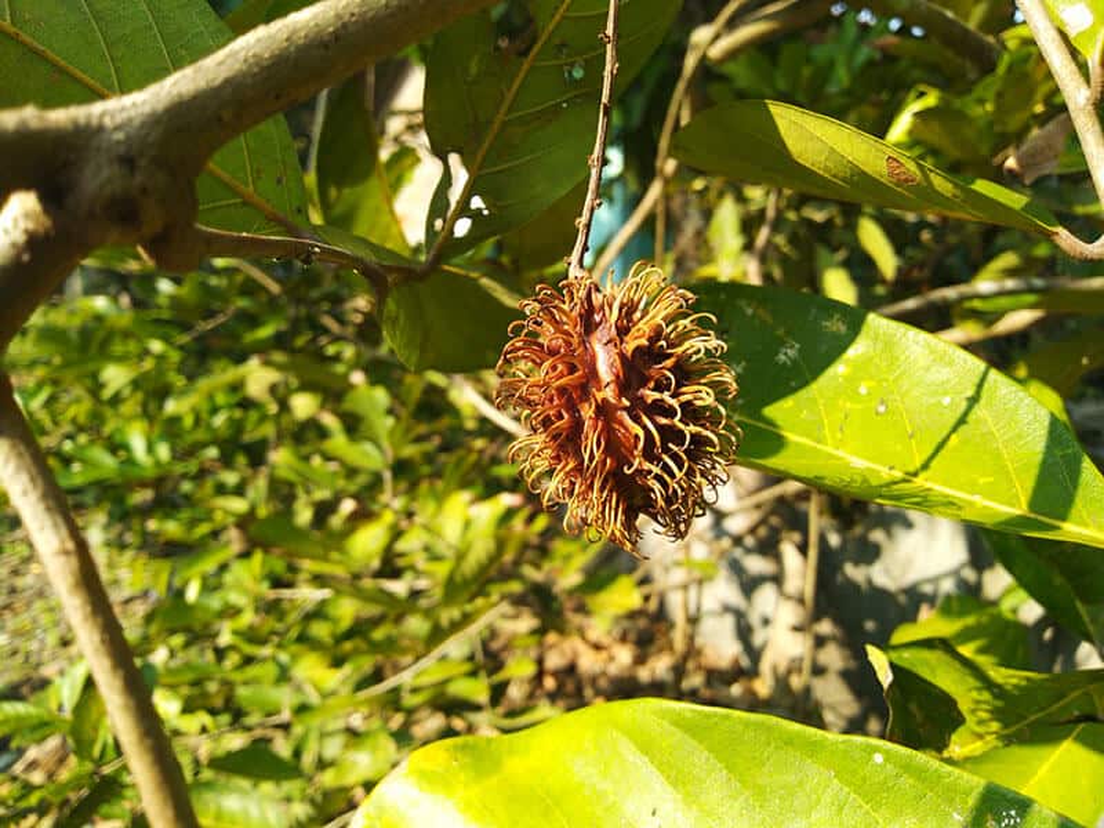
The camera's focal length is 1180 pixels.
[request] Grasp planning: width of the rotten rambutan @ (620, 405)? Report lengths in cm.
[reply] I'd say 5.3 centimeters.
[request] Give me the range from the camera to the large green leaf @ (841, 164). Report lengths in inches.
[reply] Around 9.5 inches.
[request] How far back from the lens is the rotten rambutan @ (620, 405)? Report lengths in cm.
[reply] About 26.3 centimeters.
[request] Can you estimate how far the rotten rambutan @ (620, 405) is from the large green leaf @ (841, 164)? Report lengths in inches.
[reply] They're about 2.7 inches apart.
